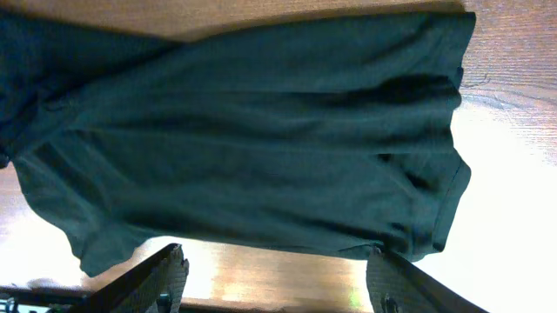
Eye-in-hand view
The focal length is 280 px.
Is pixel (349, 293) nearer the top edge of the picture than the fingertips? no
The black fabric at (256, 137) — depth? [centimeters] 31.7
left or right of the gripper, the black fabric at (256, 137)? left
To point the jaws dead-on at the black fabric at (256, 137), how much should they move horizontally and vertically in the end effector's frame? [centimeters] left: 2.4 and down: 4.3
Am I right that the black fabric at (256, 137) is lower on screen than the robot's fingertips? no
